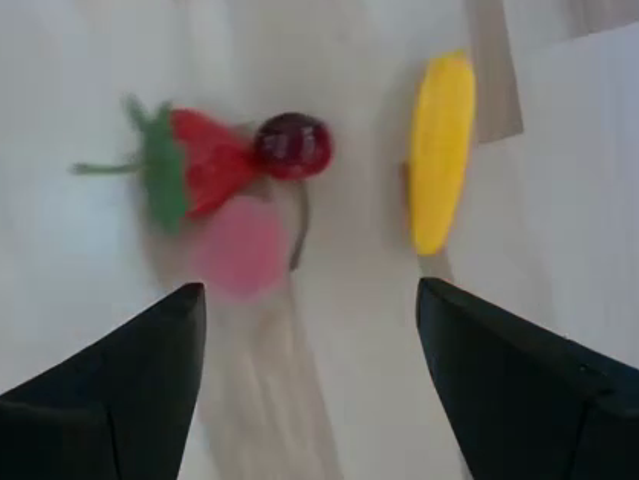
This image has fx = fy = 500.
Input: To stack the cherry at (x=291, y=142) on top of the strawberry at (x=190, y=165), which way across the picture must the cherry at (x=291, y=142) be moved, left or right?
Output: left
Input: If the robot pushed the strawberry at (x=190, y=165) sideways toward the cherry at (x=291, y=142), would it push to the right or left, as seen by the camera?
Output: right
